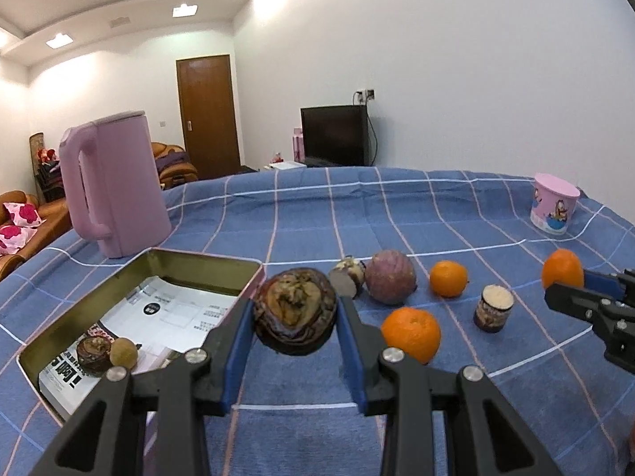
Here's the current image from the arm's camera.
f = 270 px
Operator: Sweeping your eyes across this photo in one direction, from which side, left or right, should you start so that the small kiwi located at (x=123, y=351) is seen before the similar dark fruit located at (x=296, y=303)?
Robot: Left.
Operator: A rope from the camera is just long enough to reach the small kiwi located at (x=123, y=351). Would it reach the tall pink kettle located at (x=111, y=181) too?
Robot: No.
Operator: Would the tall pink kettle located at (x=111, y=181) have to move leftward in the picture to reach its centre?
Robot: No.
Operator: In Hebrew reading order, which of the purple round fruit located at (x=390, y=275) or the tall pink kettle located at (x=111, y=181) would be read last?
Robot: The tall pink kettle.
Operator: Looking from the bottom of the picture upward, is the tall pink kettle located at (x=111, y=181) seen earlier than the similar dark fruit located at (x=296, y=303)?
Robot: No.
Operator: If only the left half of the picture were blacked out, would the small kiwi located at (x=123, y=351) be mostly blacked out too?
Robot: Yes.
